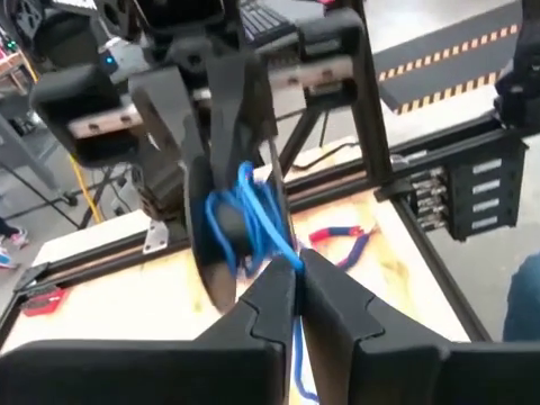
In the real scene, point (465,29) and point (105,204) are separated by 286 cm, point to point.
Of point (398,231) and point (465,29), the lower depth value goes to point (398,231).
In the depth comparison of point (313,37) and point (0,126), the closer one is point (313,37).
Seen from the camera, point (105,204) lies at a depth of 247 cm.
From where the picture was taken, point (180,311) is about 56 cm away.
